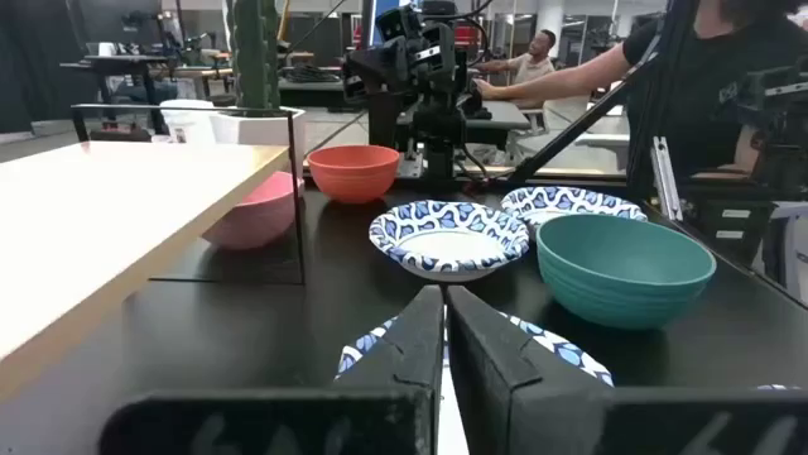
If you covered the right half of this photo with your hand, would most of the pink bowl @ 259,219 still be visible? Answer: yes
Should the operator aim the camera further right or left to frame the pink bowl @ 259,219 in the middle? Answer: left
